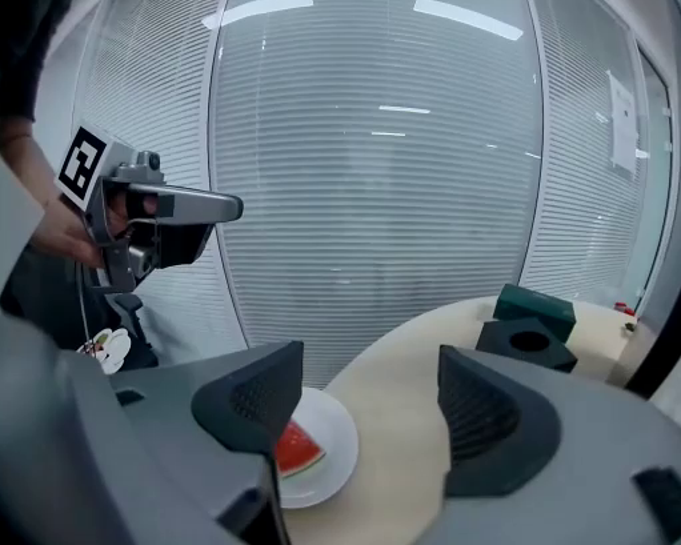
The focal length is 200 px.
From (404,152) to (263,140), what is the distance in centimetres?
40.9

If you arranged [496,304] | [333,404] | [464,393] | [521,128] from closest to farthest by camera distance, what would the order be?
1. [464,393]
2. [333,404]
3. [496,304]
4. [521,128]

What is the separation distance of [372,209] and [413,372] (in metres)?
0.435

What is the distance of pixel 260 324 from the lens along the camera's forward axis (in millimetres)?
779

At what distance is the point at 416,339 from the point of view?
13.84 inches

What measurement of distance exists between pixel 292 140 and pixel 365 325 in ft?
2.150

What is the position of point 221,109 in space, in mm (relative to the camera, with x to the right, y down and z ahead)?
(-384, -475, 466)

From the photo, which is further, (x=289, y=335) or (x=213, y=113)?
(x=289, y=335)

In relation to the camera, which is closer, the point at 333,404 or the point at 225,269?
the point at 333,404

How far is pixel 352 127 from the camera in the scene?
46.5cm

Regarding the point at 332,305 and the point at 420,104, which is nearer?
the point at 420,104

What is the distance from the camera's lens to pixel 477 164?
463 millimetres

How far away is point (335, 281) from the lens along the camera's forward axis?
26.29 inches

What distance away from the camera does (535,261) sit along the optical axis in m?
0.552

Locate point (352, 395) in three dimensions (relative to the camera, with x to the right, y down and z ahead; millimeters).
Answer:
(12, 172, 265)

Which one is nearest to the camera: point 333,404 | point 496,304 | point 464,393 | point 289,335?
point 464,393

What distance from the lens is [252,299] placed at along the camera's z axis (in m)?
0.731

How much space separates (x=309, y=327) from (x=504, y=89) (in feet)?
3.485

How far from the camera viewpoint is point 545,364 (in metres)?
0.171

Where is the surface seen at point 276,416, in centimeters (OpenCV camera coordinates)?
(-2.7, 5.9, 7.5)

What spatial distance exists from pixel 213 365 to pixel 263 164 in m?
0.611

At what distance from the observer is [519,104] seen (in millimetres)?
351

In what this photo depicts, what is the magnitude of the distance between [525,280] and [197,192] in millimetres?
946
